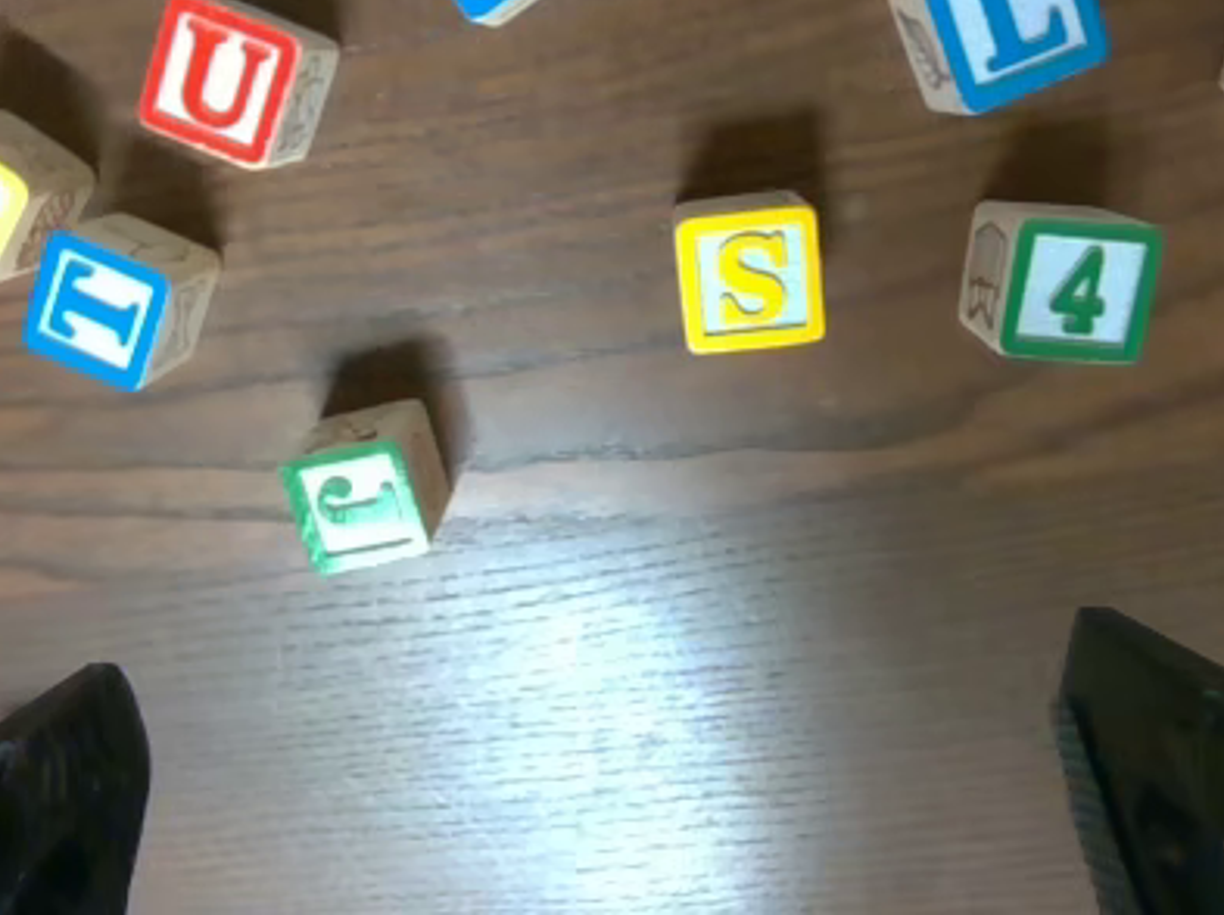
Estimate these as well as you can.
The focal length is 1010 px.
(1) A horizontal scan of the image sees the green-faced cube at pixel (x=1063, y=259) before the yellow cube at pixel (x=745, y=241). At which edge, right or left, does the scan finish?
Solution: Left.
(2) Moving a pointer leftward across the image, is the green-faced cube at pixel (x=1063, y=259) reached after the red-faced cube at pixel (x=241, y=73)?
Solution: No.
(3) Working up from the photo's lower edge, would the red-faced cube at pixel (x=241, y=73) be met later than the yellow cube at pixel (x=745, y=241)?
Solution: Yes.
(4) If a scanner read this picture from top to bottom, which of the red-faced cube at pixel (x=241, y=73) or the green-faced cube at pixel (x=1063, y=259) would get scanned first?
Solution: The red-faced cube.
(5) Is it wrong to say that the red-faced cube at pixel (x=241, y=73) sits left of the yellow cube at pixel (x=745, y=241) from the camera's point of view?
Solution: No.
